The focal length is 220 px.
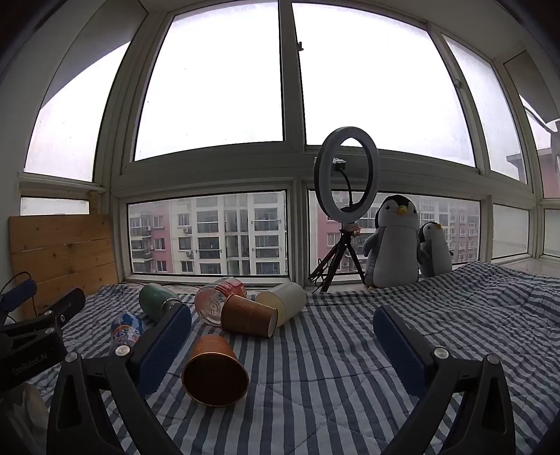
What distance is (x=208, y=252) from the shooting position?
727 millimetres

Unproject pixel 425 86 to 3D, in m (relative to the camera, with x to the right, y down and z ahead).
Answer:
(0.678, -0.730, 0.634)

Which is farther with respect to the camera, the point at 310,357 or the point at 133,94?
the point at 133,94

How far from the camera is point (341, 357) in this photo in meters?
0.28

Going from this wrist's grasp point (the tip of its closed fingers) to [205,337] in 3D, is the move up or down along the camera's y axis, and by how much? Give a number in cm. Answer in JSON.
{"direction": "down", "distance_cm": 8.8}

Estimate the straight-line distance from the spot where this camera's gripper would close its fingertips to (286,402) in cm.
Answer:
15.9

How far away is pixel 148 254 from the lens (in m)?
0.73

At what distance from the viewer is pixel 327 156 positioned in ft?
1.44

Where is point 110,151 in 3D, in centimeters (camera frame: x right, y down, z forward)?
(-68.8, -36.5, 61.2)

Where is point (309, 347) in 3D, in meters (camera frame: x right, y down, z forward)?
(0.047, 0.167, 0.311)

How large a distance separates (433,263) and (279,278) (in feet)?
1.74

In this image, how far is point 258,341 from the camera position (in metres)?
0.33

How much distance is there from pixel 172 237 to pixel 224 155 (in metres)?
0.35

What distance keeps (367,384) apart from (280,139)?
686mm

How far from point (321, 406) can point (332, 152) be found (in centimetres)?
46.0

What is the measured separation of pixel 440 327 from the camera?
0.30 meters

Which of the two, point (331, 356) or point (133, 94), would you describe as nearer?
point (331, 356)

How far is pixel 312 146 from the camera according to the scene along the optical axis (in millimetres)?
653

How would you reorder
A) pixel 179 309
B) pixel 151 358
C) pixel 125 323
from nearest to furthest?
pixel 151 358
pixel 179 309
pixel 125 323

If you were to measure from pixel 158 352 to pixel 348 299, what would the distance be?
0.49 meters

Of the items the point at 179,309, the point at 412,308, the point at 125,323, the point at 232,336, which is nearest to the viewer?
the point at 179,309

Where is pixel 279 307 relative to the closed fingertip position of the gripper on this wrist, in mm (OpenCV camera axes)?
(-2, 82, 250)

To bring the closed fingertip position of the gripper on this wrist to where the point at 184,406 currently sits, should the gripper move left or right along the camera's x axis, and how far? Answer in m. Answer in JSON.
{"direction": "left", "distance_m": 0.110}

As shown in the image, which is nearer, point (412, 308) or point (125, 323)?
point (125, 323)

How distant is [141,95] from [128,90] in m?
0.11

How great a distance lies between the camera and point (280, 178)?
63.9cm

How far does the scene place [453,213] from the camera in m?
0.70
